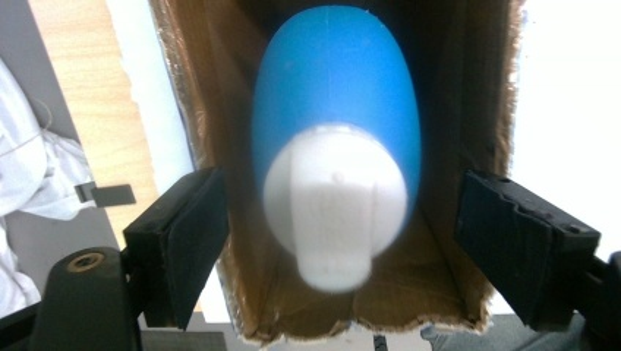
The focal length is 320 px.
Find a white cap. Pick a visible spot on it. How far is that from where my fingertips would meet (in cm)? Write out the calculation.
Where the fingertips would meet: pixel (337, 196), depth ~ 11.4 cm
White cap: pixel (334, 193), depth ~ 8.4 cm
Ahead = object depth - fingertip depth = 8.4 - 11.4 = -3.0 cm
Right of the fingertips ~ -0.3 cm
Down from the fingertips ~ -0.3 cm
Distance = sqrt(ahead**2 + right**2 + down**2) = sqrt((-3.0)**2 + (-0.3)**2 + (-0.3)**2) = 3.0 cm
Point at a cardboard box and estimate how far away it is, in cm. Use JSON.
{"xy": [456, 34], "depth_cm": 11.7}
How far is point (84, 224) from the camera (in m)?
1.139
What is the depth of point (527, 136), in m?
0.248
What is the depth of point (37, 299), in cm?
125.6
